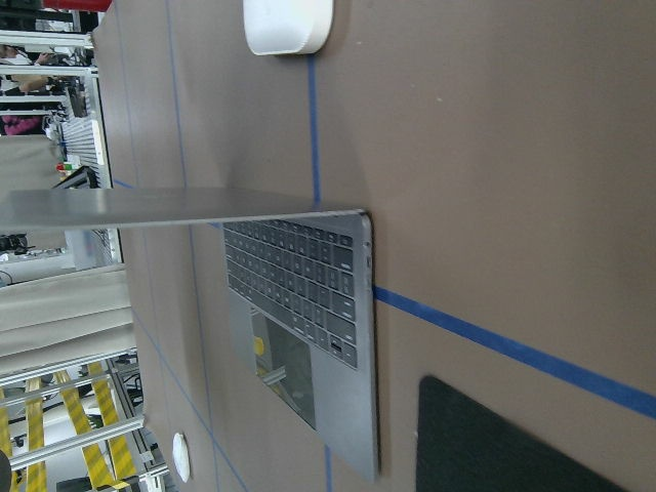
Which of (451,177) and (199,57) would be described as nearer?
(451,177)

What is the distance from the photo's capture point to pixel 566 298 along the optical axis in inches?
8.30

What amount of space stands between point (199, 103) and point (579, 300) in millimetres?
503

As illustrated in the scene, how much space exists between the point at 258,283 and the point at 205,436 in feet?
1.541

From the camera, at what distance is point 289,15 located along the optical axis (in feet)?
1.155

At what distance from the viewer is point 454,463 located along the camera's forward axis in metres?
0.289

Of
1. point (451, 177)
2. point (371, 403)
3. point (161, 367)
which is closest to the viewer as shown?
point (451, 177)

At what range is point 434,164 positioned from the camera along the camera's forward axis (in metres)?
0.266

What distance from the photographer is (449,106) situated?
25.0cm

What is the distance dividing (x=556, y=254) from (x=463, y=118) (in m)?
0.083

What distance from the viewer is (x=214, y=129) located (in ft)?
1.805

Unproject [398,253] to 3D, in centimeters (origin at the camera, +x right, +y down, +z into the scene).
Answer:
(4.5, 0.6, 30.5)

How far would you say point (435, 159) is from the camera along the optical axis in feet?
0.868

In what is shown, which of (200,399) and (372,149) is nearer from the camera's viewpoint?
(372,149)

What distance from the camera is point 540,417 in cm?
23.1

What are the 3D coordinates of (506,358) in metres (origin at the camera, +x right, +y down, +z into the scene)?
(0.092, 0.059, 0.243)

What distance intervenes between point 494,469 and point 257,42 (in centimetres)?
36.0

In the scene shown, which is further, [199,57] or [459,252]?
[199,57]

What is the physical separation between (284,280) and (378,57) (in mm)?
213

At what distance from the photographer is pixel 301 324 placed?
409mm

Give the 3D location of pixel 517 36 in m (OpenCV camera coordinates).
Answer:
(0.084, -0.093, 0.211)

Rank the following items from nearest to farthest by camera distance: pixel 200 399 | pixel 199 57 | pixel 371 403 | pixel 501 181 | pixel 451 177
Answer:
pixel 501 181, pixel 451 177, pixel 371 403, pixel 199 57, pixel 200 399

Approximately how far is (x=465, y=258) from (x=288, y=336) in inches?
8.97
